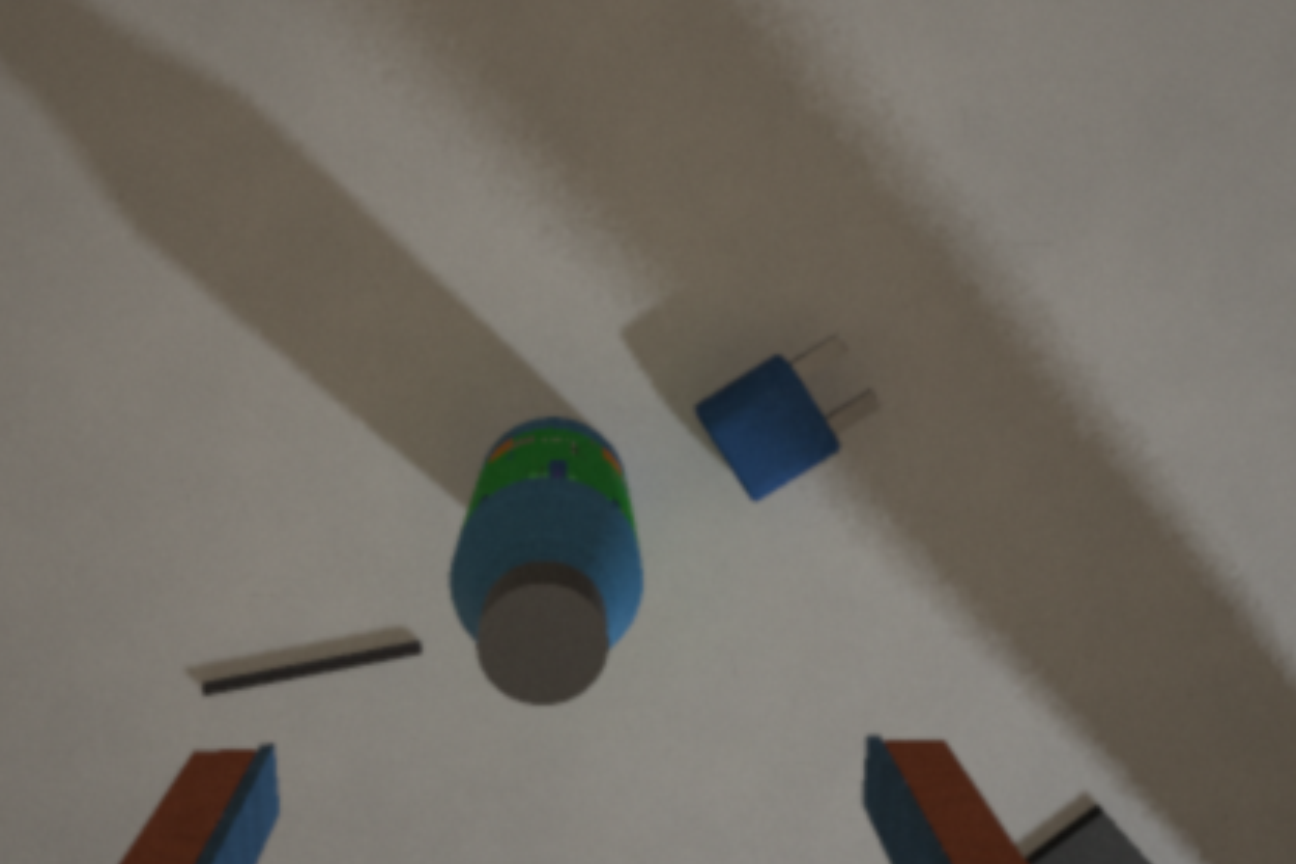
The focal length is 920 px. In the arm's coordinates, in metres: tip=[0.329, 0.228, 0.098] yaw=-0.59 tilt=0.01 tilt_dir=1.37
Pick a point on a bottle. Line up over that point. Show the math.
Bottle: at (548, 560)
Spot straight below the gripper: (572, 625)
Error right in the picture ≈ -0.005 m
Error up in the picture ≈ 0.010 m
Picture right, in the arm's axes = (cos(yaw), sin(yaw)) = (cos(-0.59), sin(-0.59)) = (0.831, -0.556)
Picture up, in the arm's axes = (-sin(yaw), cos(yaw)) = (0.556, 0.831)
Move = error right * picture right + error up * picture up = -0.005 * (0.831, -0.556) + 0.010 * (0.556, 0.831) = (0.001, 0.011) m
Target = tip + move = (0.329, 0.228) + (0.001, 0.011) = (0.330, 0.239) m
Distance to move = sqrt(0.001^2 + 0.011^2) = 0.011 m
Lined up to begin with (within 0.02 m)? 0.011 < 0.02, so yes
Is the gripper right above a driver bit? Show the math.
Driver bit: at (312, 669)
Spot straight below the gripper: (572, 625)
Error right in the picture ≈ -0.091 m
Error up in the picture ≈ -0.069 m
Picture right, in the arm's axes = (cos(yaw), sin(yaw)) = (cos(-0.59), sin(-0.59)) = (0.831, -0.556)
Picture up, in the arm's axes = (-sin(yaw), cos(yaw)) = (0.556, 0.831)
Move = error right * picture right + error up * picture up = -0.091 * (0.831, -0.556) + (-0.069) * (0.556, 0.831) = (-0.114, -0.007) m
Target = tip + move = (0.329, 0.228) + (-0.114, -0.007) = (0.215, 0.221) m
Distance to move = sqrt((-0.114)^2 + (-0.007)^2) = 0.114 m
Lined up (within 0.02 m)? 0.114 >= 0.02, so no
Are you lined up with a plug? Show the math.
Plug: at (778, 421)
Spot straight below the gripper: (572, 625)
Error right in the picture ≈ 0.065 m
Error up in the picture ≈ 0.024 m
Picture right, in the arm's axes = (cos(yaw), sin(yaw)) = (cos(-0.59), sin(-0.59)) = (0.831, -0.556)
Picture up, in the arm's axes = (-sin(yaw), cos(yaw)) = (0.556, 0.831)
Move = error right * picture right + error up * picture up = 0.065 * (0.831, -0.556) + 0.024 * (0.556, 0.831) = (0.067, -0.016) m
Target = tip + move = (0.329, 0.228) + (0.067, -0.016) = (0.396, 0.212) m
Distance to move = sqrt(0.067^2 + (-0.016)^2) = 0.069 m
Lined up (within 0.02 m)? 0.069 >= 0.02, so no
